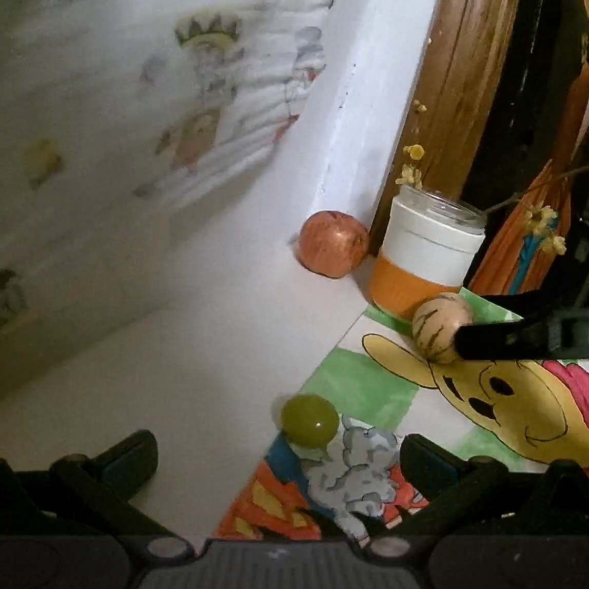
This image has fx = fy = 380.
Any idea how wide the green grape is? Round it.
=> 3 cm
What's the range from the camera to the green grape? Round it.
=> 17 cm
